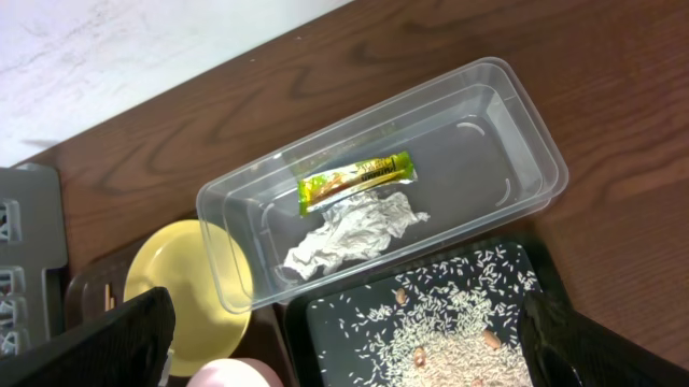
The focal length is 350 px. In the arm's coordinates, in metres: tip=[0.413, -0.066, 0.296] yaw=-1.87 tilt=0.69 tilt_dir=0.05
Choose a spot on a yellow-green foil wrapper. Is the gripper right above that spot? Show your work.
Yellow-green foil wrapper: pixel (334, 184)
Where the gripper would land: (418, 281)
Error right in the picture ≈ -0.087 m
Error up in the picture ≈ 0.107 m
Picture right, in the arm's axes = (cos(yaw), sin(yaw)) = (cos(-1.87), sin(-1.87)) = (-0.295, -0.956)
Picture up, in the arm's axes = (-sin(yaw), cos(yaw)) = (0.956, -0.295)
Move = error right × picture right + error up × picture up = -0.087 × (-0.295, -0.956) + 0.107 × (0.956, -0.295) = (0.128, 0.052) m
Target = tip + move = (0.413, -0.066) + (0.128, 0.052) = (0.541, -0.014) m
Length of the move = √(0.128² + 0.052²) = 0.138 m
Lined up (within 0.02 m)? 0.138 ≥ 0.02, so no
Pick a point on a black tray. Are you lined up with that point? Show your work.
Black tray: pixel (350, 288)
Where the gripper would land: (418, 281)
Error right in the picture ≈ -0.075 m
Error up in the picture ≈ -0.008 m
Picture right, in the arm's axes = (cos(yaw), sin(yaw)) = (cos(-1.87), sin(-1.87)) = (-0.295, -0.956)
Picture up, in the arm's axes = (-sin(yaw), cos(yaw)) = (0.956, -0.295)
Move = error right × picture right + error up × picture up = -0.075 × (-0.295, -0.956) + (-0.008) × (0.956, -0.295) = (0.014, 0.074) m
Target = tip + move = (0.413, -0.066) + (0.014, 0.074) = (0.427, 0.008) m
Length of the move = √(0.014² + 0.074²) = 0.075 m
Lined up (within 0.02 m)? 0.075 ≥ 0.02, so no
